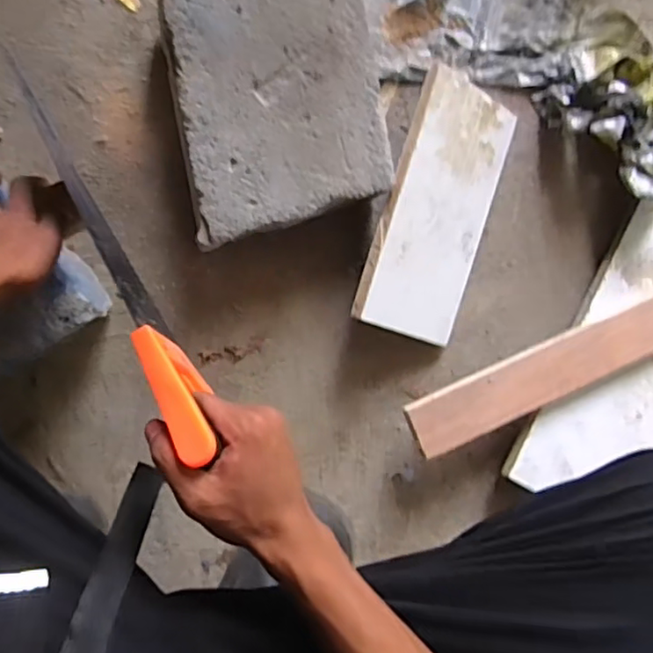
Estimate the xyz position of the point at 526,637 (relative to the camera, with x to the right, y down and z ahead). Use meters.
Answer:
(0.128, 0.204, 0.437)

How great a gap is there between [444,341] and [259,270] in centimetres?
22.3

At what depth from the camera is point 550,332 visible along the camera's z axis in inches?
28.96

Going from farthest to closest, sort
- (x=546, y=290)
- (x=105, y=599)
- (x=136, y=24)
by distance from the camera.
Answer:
(x=546, y=290)
(x=136, y=24)
(x=105, y=599)

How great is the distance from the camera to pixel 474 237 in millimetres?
694

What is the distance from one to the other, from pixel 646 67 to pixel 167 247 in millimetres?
571

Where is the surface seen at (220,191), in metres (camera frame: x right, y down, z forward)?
(-0.104, -0.131, 0.565)

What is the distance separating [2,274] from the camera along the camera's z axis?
39.7cm

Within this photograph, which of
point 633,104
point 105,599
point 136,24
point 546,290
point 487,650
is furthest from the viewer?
point 546,290

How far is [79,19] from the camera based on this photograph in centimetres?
57.9

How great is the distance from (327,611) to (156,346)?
189mm

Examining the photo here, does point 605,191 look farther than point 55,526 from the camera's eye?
Yes

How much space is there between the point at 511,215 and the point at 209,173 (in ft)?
1.19

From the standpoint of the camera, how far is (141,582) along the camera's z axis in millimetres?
424

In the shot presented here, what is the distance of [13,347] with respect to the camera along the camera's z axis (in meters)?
0.57

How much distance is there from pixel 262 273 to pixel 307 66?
0.717ft

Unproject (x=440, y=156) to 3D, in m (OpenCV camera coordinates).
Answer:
(0.115, -0.179, 0.638)

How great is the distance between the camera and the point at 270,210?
580mm

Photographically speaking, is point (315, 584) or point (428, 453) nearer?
point (315, 584)

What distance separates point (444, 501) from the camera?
0.74 m

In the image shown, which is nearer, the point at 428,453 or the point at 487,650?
the point at 487,650

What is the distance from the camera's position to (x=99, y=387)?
61.9 centimetres

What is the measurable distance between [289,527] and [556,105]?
565 mm
